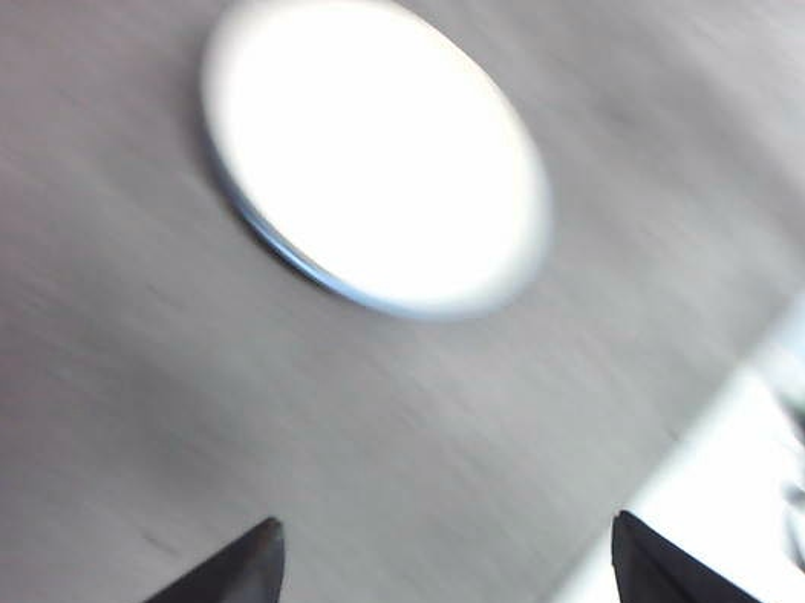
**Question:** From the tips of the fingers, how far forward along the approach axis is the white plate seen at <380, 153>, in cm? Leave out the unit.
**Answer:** 34.8

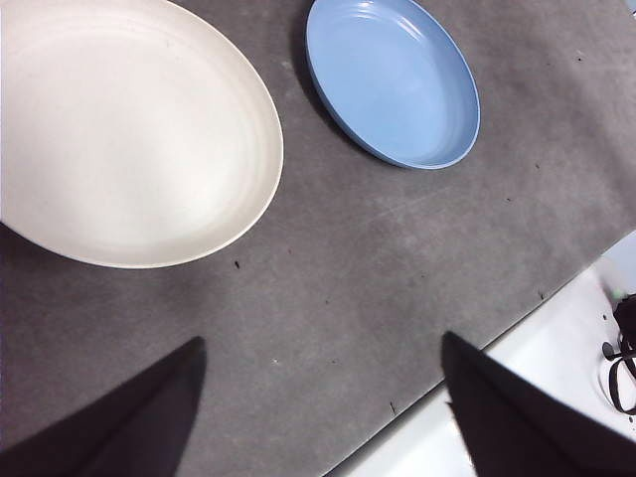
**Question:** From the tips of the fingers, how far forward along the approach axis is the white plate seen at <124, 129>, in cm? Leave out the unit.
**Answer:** 21.1

